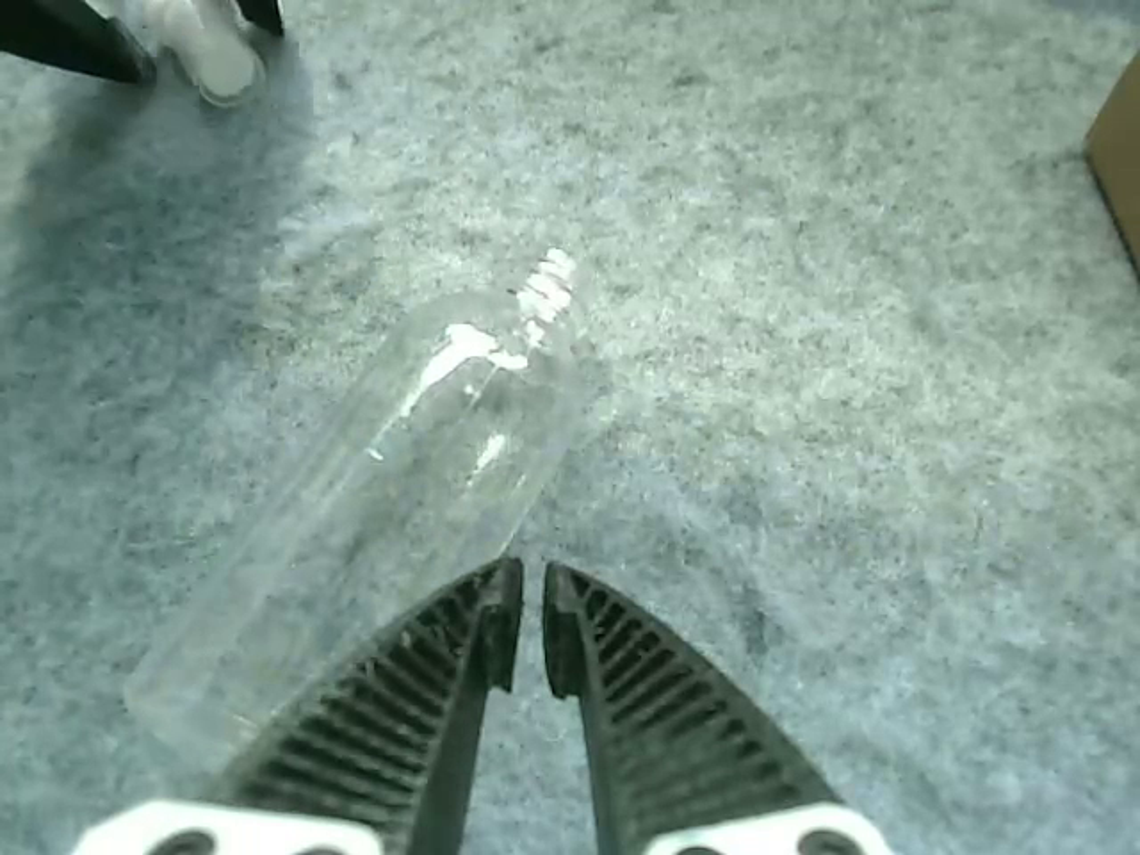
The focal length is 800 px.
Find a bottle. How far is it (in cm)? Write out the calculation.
Location: (414, 490)
Opposite edges: (201, 764), (575, 274)
Size in pixels = sqrt((575 - 201)^2 + (764 - 274)^2) = 616 px
Actual size: about 13.2 cm
Depth = focal length * actual size / size in pixels = 800 * 13.2 / 616 = 17.1 cm
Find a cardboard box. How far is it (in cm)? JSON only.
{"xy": [1114, 138], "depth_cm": 18.5}
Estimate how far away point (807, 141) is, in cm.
20.5
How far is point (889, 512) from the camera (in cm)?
16.8
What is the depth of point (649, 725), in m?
0.092
